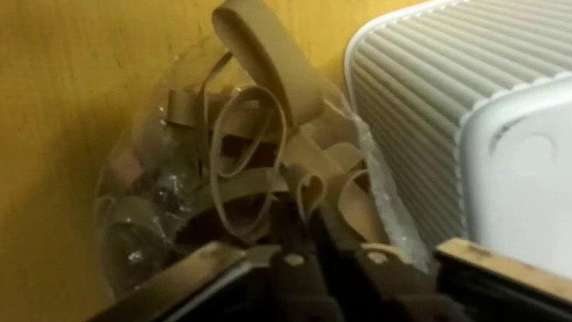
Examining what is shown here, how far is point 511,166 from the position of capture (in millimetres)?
178

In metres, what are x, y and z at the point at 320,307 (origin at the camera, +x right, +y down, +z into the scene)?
(0.006, 0.028, 0.102)

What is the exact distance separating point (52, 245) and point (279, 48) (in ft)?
0.849

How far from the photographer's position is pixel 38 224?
1.165 feet

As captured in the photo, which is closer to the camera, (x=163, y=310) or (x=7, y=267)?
(x=163, y=310)

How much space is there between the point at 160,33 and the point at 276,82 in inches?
6.25

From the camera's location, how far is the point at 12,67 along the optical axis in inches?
12.68

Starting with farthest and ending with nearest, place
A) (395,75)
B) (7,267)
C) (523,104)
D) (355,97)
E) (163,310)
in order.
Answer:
(7,267) > (355,97) > (395,75) > (523,104) > (163,310)

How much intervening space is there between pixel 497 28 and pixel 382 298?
17.6cm

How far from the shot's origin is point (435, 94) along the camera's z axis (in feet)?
0.675

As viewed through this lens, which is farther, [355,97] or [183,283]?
[355,97]

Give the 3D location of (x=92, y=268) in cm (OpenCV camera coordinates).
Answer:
(-13.8, 7.7, 36.8)

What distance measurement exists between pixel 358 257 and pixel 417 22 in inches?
7.94

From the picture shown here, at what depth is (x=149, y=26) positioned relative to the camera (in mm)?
318

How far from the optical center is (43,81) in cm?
32.5

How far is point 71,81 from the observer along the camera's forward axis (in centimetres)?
32.7

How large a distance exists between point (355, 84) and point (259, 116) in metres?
0.129

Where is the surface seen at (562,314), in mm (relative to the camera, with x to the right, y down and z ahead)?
(53, 30, 111)

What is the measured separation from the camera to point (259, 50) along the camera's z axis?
182mm

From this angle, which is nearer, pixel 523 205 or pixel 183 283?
pixel 183 283

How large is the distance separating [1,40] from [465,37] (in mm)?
262

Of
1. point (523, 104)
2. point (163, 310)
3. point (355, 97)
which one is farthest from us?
point (355, 97)

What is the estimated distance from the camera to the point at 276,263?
12.6cm
